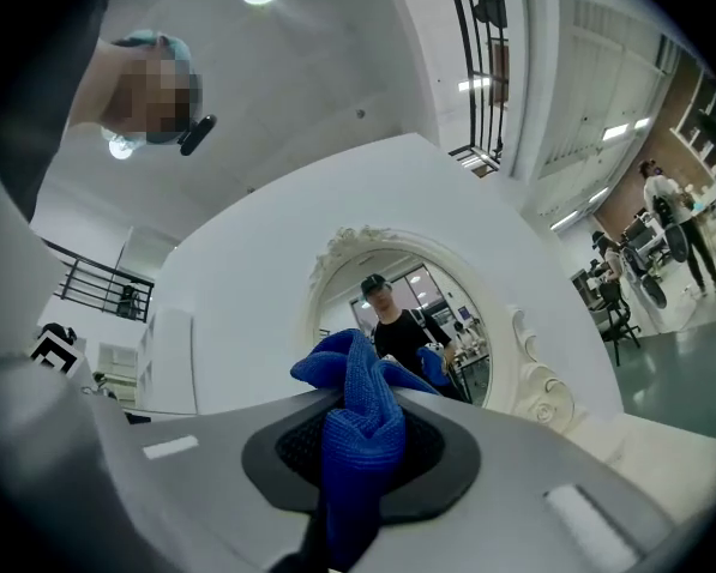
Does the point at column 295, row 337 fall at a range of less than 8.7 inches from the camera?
nope
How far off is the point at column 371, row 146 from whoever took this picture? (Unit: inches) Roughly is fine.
30 inches
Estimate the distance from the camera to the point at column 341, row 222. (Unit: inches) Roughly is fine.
25 inches
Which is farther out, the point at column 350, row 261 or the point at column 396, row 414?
the point at column 350, row 261
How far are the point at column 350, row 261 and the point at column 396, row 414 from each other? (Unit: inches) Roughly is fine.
21 inches
